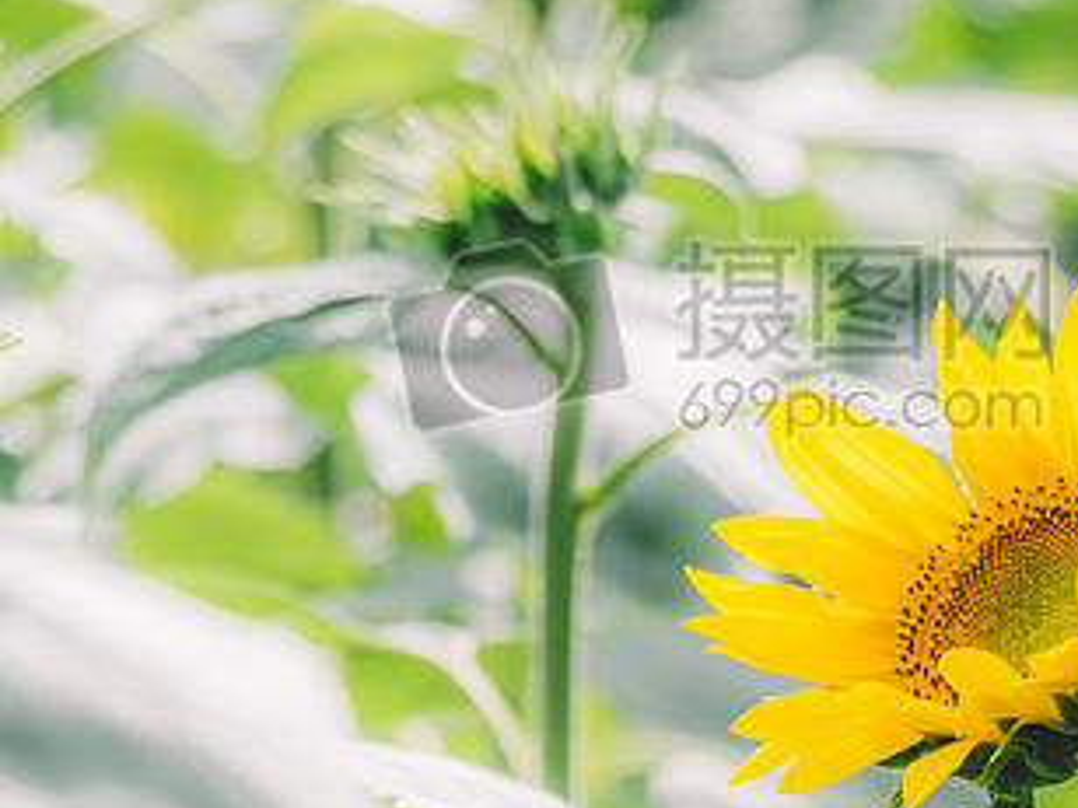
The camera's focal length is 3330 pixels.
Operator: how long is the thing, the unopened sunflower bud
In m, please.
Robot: 0.079 m
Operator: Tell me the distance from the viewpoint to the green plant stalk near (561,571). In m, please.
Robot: 0.853 m
